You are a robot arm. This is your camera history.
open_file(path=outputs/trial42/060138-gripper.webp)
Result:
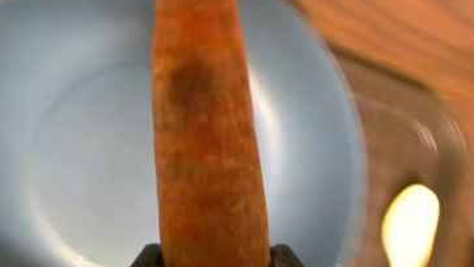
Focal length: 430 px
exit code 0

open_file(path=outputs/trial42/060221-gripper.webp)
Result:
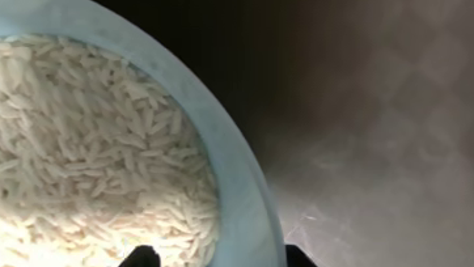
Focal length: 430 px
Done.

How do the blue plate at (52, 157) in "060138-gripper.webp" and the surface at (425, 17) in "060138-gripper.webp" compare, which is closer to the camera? blue plate at (52, 157) in "060138-gripper.webp"
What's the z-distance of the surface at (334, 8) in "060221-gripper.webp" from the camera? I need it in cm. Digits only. 11.5
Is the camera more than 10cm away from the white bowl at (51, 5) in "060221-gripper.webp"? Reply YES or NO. NO
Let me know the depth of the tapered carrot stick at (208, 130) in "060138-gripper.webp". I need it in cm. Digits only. 8.6
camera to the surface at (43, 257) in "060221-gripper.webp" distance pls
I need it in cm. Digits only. 11.0
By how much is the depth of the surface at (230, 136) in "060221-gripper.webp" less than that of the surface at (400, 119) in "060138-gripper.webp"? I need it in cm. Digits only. 19.2
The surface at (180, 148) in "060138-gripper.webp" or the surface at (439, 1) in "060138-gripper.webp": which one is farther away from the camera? surface at (439, 1) in "060138-gripper.webp"
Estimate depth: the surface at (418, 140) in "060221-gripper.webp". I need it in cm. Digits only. 12.5
